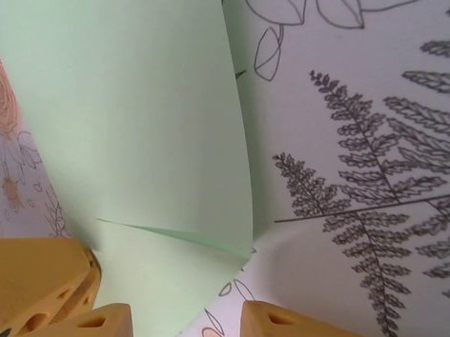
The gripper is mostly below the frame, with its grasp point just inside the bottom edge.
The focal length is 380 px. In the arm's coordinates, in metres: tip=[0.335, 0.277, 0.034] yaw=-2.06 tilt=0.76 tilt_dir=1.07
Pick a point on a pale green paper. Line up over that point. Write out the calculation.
Pale green paper: pixel (112, 43)
Where the gripper would land: (233, 283)
Error right in the picture ~ -0.044 m
Error up in the picture ~ 0.062 m
Picture right, in the arm's axes = (cos(yaw), sin(yaw)) = (cos(-2.06), sin(-2.06)) = (-0.470, -0.883)
Picture up, in the arm's axes = (-sin(yaw), cos(yaw)) = (0.883, -0.470)
Move = error right * picture right + error up * picture up = -0.044 * (-0.470, -0.883) + 0.062 * (0.883, -0.470) = (0.075, 0.010) m
New position = tip + move = (0.335, 0.277) + (0.075, 0.010) = (0.410, 0.287) m
Distance to move = sqrt(0.075**2 + 0.010**2) = 0.076 m
Lined up before the move (within 0.02 m)? 0.076 >= 0.02, so no
